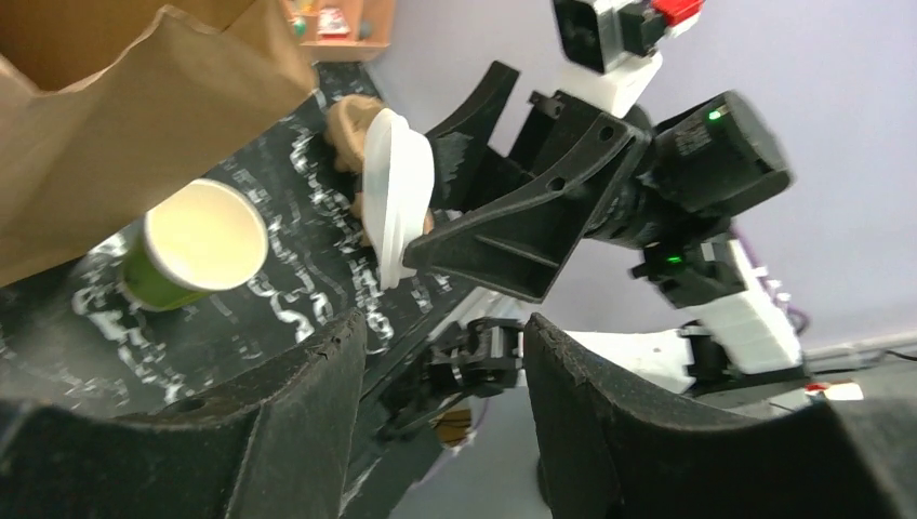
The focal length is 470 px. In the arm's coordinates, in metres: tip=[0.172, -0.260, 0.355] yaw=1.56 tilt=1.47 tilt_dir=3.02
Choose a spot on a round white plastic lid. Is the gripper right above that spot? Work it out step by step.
Round white plastic lid: pixel (399, 151)
Going straight down, the gripper lands at: (93, 443)
Offset right in the image ≈ 0.001 m
Offset up in the image ≈ 0.092 m
Image right, in the arm's axes = (cos(yaw), sin(yaw)) = (cos(1.56), sin(1.56)) = (0.011, 1.000)
Image up, in the arm's axes = (-sin(yaw), cos(yaw)) = (-1.000, 0.011)
Move = offset right × image right + offset up × image up = 0.001 × (0.011, 1.000) + 0.092 × (-1.000, 0.011) = (-0.092, 0.002) m
Target = tip + move = (0.172, -0.260) + (-0.092, 0.002) = (0.080, -0.258) m
Length of the move = √((-0.092)² + 0.002²) = 0.092 m
Lined up (within 0.02 m)? 0.092 ≥ 0.02, so no
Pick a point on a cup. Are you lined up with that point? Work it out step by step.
Cup: pixel (196, 254)
Going straight down, the gripper lands at: (93, 443)
Offset right in the image ≈ -0.006 m, ignoring height (the point only appears right of the landing spot because of the viewpoint)
Offset up in the image ≈ 0.118 m
Image right, in the arm's axes = (cos(yaw), sin(yaw)) = (cos(1.56), sin(1.56)) = (0.011, 1.000)
Image up, in the arm's axes = (-sin(yaw), cos(yaw)) = (-1.000, 0.011)
Move = offset right × image right + offset up × image up = -0.006 × (0.011, 1.000) + 0.118 × (-1.000, 0.011) = (-0.118, -0.005) m
Target = tip + move = (0.172, -0.260) + (-0.118, -0.005) = (0.054, -0.265) m
Length of the move = √((-0.118)² + (-0.005)²) = 0.118 m
Lined up (within 0.02 m)? 0.118 ≥ 0.02, so no
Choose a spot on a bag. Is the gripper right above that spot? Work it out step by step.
Bag: pixel (144, 85)
Going straight down, the gripper lands at: (93, 443)
Offset right in the image ≈ -0.091 m, ignoring height (the point only appears right of the landing spot because of the viewpoint)
Offset up in the image ≈ 0.086 m
Image right, in the arm's axes = (cos(yaw), sin(yaw)) = (cos(1.56), sin(1.56)) = (0.011, 1.000)
Image up, in the arm's axes = (-sin(yaw), cos(yaw)) = (-1.000, 0.011)
Move = offset right × image right + offset up × image up = -0.091 × (0.011, 1.000) + 0.086 × (-1.000, 0.011) = (-0.087, -0.090) m
Target = tip + move = (0.172, -0.260) + (-0.087, -0.090) = (0.085, -0.350) m
Length of the move = √((-0.087)² + (-0.090)²) = 0.125 m
Lined up (within 0.02 m)? 0.125 ≥ 0.02, so no
